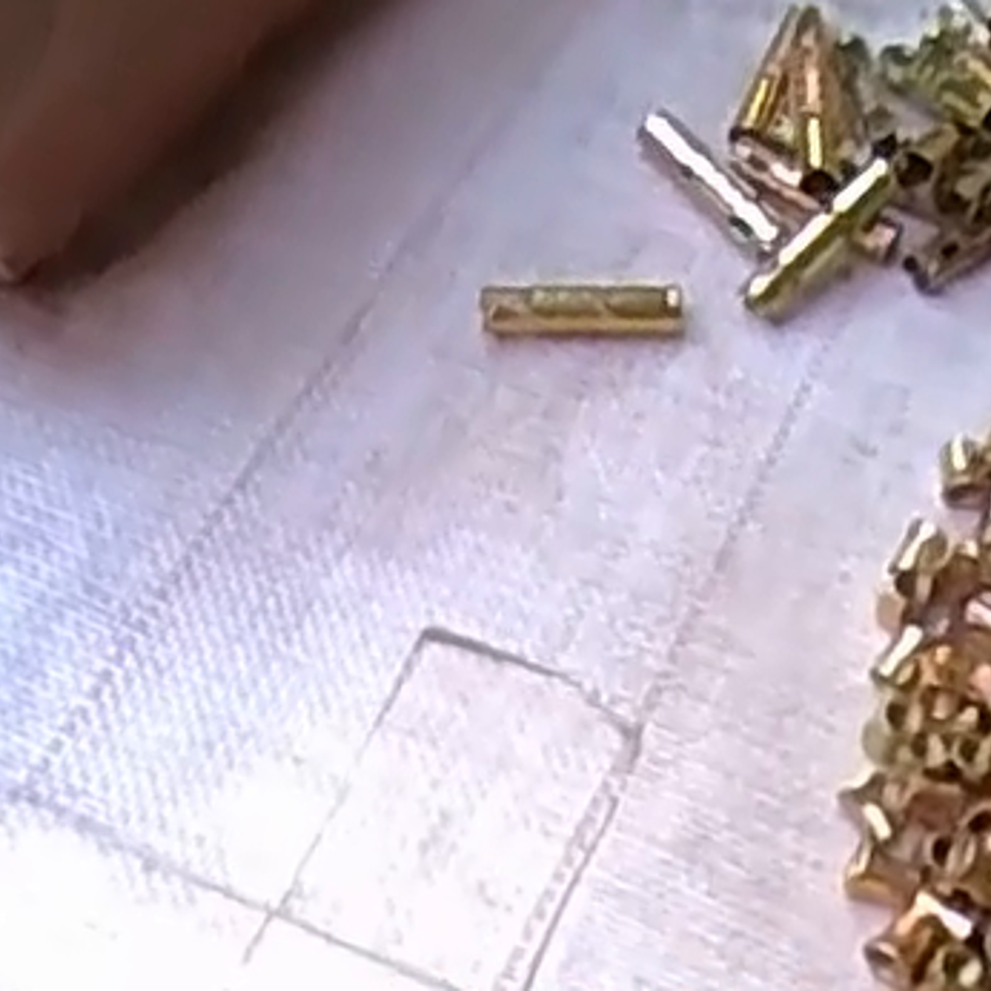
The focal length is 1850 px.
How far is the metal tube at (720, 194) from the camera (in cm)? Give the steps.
Opposite edges: (647, 113), (775, 249)
True span ≈ 3.9 cm
Span in pixels = √((775 - 647)² + (249 - 113)²) = 187 px
Distance = focal length · true span / span in pixels = 1850 · 3.9 / 187 = 38.6 cm
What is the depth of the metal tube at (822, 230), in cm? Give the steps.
Opposite edges: (746, 309), (893, 162)
True span ≈ 4.2 cm
Span in pixels = √((893 - 746)² + (309 - 162)²) = 208 px
Distance = focal length · true span / span in pixels = 1850 · 4.2 / 208 = 37.4 cm
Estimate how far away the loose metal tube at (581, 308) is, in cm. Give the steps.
Opposite edges: (479, 308), (684, 308)
True span ≈ 4.1 cm
Span in pixels = 684 - 479 = 205 px
Distance = focal length · true span / span in pixels = 1850 · 4.1 / 205 = 37.0 cm
